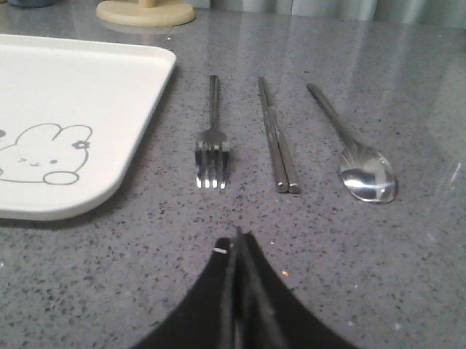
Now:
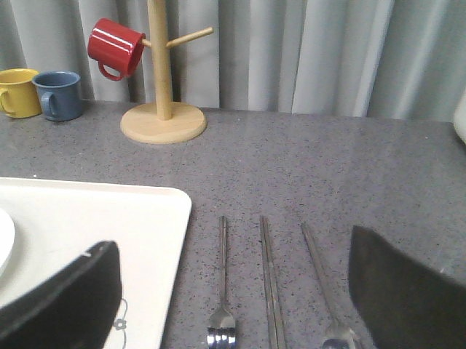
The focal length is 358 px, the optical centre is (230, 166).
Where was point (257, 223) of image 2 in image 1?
[255, 82]
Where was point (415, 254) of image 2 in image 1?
[442, 108]
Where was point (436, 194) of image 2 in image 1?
[458, 71]
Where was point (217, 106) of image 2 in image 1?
[207, 6]
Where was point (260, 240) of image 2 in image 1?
[258, 94]
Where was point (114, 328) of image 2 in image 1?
[73, 147]
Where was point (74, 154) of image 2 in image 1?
[39, 27]
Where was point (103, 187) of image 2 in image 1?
[69, 44]
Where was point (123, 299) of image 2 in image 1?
[87, 126]
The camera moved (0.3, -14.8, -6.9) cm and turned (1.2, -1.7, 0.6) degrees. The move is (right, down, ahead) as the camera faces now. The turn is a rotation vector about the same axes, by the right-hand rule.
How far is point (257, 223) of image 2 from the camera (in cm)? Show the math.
Match in image 1: (255, 82)
Lens distortion: small
Corrected for the turn = (255, 82) rotated by (-1.2, 1.7, -0.6) degrees = (265, 89)
Shift in y = 89 - 223 = -134 px
Pixels from centre = 89 - 166 = -77 px
Depth = (focal length · move down - pixels from centre · move ahead) / shift = (358 · (-14.8) - (-77) · (-6.9)) / (-134) = (-5298.4 - 531.3) / (-134) = -5829.7 / (-134) = 43.5 cm
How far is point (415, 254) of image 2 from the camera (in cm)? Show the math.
Match in image 1: (442, 108)
Lens distortion: small
Corrected for the turn = (442, 108) rotated by (-1.2, 1.7, -0.6) degrees = (455, 112)
Shift in y = 112 - 254 = -142 px
Pixels from centre = 112 - 166 = -54 px
Depth = (focal length · move down - pixels from centre · move ahead) / shift = (358 · (-14.8) - (-54) · (-6.9)) / (-142) = (-5298.4 - 372.6) / (-142) = -5671 / (-142) = 39.9 cm
